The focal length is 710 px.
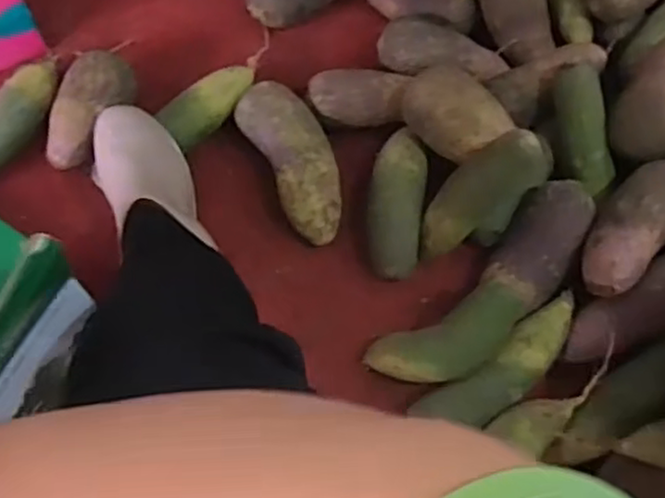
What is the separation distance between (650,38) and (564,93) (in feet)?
0.399

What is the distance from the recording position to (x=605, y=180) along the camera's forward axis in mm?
786

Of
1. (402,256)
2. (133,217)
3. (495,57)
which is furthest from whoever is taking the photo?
(495,57)

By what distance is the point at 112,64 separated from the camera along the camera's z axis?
0.793m

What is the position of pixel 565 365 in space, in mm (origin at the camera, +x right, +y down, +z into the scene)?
(248, 124, 754)

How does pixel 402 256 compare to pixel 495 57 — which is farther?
pixel 495 57

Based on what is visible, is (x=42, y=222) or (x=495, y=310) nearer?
(x=495, y=310)

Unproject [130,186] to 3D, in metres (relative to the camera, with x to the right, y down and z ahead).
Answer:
(-0.204, -0.063, 0.715)

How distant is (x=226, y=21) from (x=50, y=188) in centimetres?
30.9

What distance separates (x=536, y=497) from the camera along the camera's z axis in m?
0.181

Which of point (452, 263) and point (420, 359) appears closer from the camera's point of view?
point (420, 359)

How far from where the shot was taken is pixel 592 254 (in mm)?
710

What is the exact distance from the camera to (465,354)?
27.89 inches

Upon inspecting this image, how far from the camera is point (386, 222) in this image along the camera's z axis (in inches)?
30.39

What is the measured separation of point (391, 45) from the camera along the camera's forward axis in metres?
0.833

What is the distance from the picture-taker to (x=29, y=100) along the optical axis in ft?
2.627

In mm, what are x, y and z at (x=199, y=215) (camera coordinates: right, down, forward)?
(-146, -37, 779)

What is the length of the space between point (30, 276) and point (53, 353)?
0.433 ft

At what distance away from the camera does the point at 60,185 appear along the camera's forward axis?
2.725 feet

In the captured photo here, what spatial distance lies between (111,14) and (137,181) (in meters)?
0.319

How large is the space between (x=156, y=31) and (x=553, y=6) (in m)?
0.500

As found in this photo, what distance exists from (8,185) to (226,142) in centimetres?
25.4

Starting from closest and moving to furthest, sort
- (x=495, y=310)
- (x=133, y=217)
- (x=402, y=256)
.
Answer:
(x=133, y=217) → (x=495, y=310) → (x=402, y=256)
